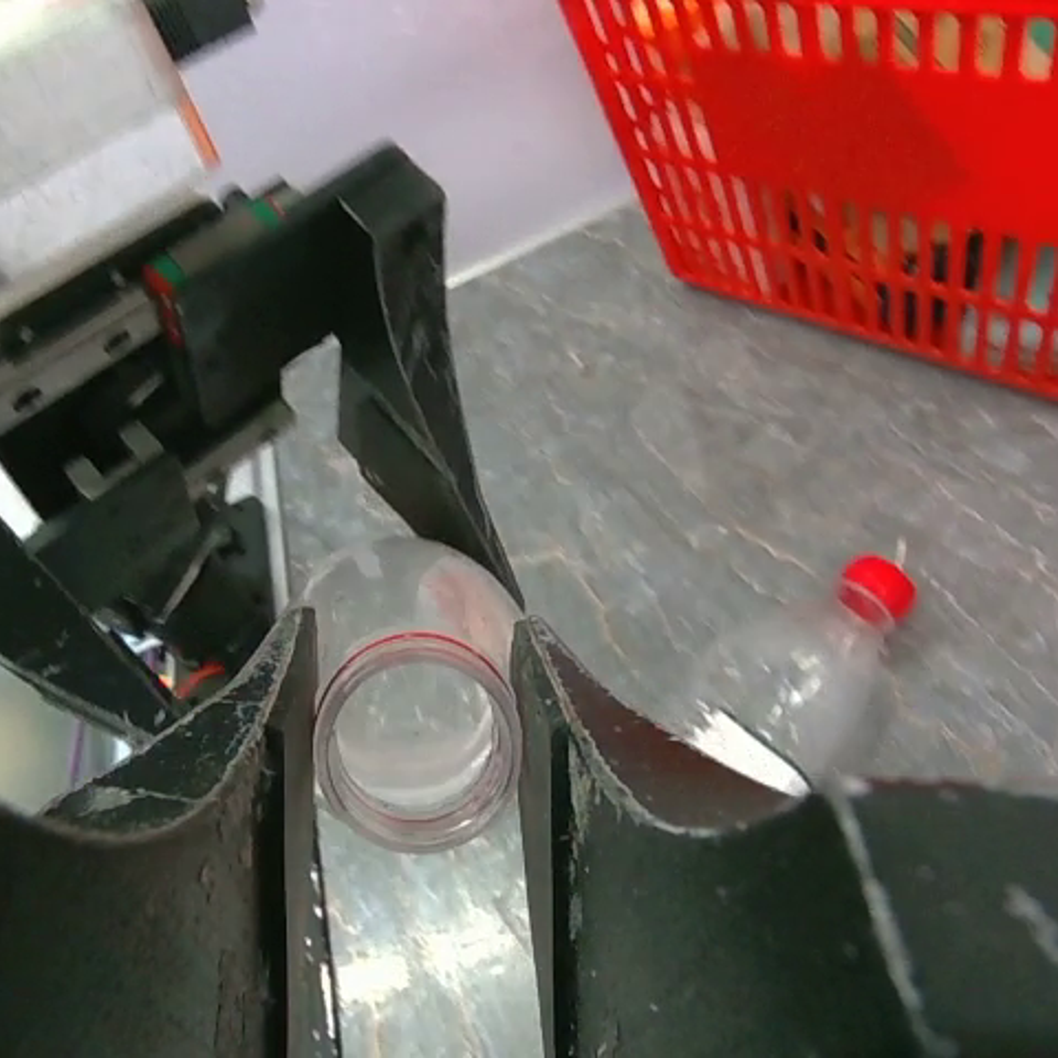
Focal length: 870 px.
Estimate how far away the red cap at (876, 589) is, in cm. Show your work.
True span ≈ 2.7 cm
Endpoints: (862, 618), (890, 563)
Apparent span = √((890 − 862)² + (618 − 563)²) = 62 px
Distance = focal length × true span ÷ apparent span = 870 × 2.7 ÷ 62 = 37.9 cm
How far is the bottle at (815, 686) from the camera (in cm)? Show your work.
True span ≈ 7.6 cm
Endpoints: (772, 613), (861, 765)
Apparent span = √((861 − 772)² + (765 − 613)²) = 176 px
Distance = focal length × true span ÷ apparent span = 870 × 7.6 ÷ 176 = 37.6 cm
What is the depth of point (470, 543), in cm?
23.1
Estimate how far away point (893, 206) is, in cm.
39.5
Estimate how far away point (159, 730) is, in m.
0.191
